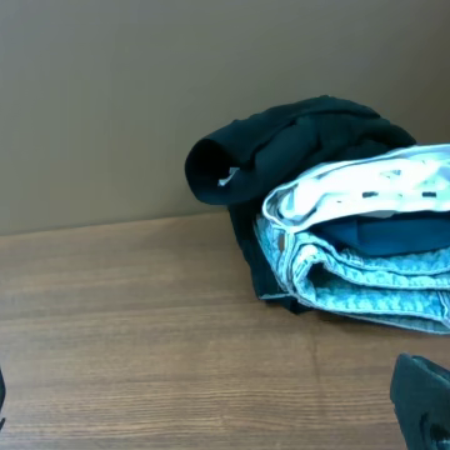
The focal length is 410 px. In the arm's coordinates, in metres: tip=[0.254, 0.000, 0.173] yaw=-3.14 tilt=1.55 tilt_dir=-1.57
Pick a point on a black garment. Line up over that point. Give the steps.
Black garment: at (419, 231)
Spot straight below the gripper: below the image
Offset right in the image: about 0.171 m
Offset up in the image: about 0.243 m
Image right, in the arm's axes = (cos(yaw), sin(yaw)) = (cos(-3.14), sin(-3.14)) = (-1.000, -0.002)
Image up, in the arm's axes = (-sin(yaw), cos(yaw)) = (0.002, -1.000)
Move = offset right * image right + offset up * image up = 0.171 * (-1.000, -0.002) + 0.243 * (0.002, -1.000) = (-0.171, -0.243) m
New position = tip + move = (0.254, 0.000) + (-0.171, -0.243) = (0.083, -0.243) m
Distance to move = sqrt((-0.171)^2 + (-0.243)^2) = 0.297 m
Lined up to begin with (within 0.02 m)? 0.297 >= 0.02, so no
